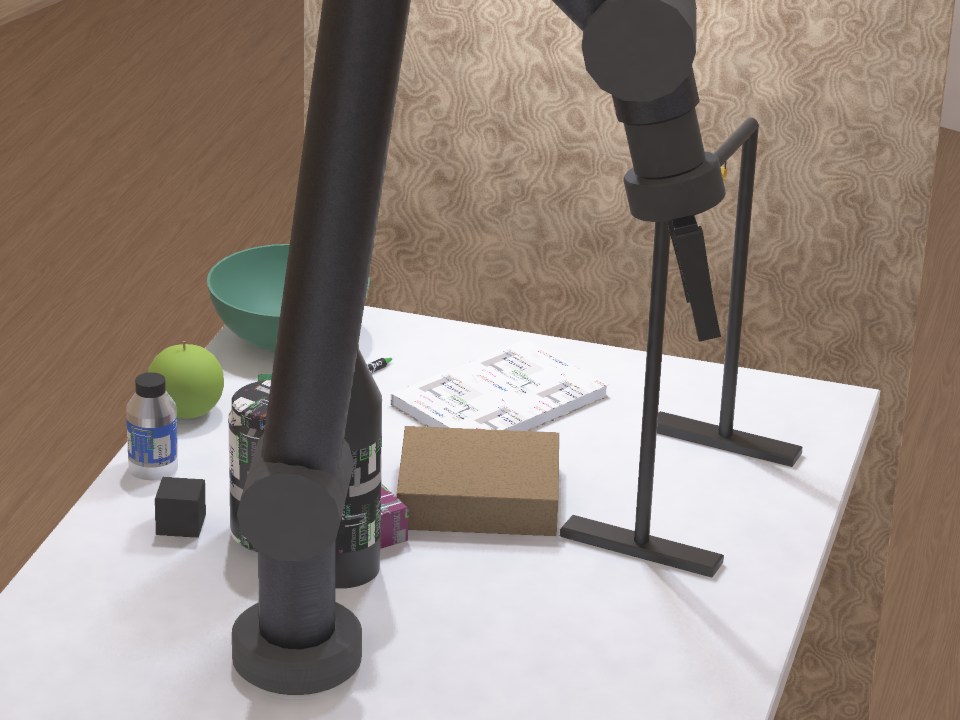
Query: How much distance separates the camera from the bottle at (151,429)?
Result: 8.8 feet.
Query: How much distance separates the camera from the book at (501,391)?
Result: 9.4 feet.
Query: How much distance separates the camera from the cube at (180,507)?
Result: 8.5 feet.
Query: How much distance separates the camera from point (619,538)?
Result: 8.6 feet.
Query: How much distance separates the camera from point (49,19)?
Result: 19.1 feet.
